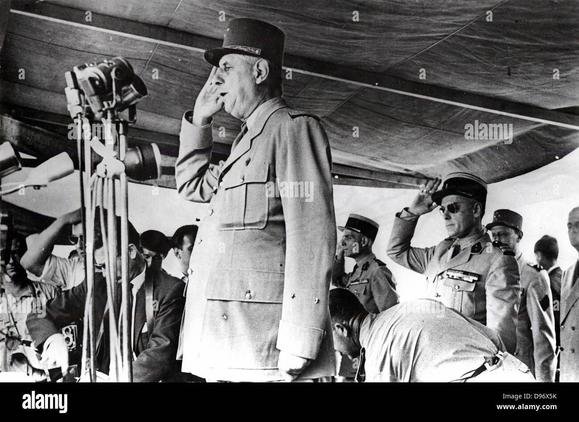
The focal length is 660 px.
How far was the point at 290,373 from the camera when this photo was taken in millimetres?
3221

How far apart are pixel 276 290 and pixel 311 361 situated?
39 cm

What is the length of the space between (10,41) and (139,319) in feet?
5.35

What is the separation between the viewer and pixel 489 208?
365cm

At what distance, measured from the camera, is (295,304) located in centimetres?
322

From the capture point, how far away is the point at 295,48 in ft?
11.7

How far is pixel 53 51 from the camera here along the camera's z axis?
348 cm

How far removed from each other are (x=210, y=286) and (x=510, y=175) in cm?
179

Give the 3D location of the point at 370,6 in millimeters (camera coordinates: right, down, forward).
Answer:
(441, -1108, 3555)

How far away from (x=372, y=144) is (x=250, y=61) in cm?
81

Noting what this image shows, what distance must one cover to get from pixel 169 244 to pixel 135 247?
0.18 metres

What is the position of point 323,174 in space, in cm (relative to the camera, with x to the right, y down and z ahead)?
(18, -19, 342)

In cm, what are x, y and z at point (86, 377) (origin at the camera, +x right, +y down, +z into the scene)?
(-105, 86, 340)

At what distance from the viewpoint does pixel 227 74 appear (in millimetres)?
3488

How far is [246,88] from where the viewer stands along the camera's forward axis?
11.4ft

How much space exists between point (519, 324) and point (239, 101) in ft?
6.37

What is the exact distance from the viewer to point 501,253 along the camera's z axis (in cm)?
362

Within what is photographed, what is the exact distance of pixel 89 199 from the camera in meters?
3.47
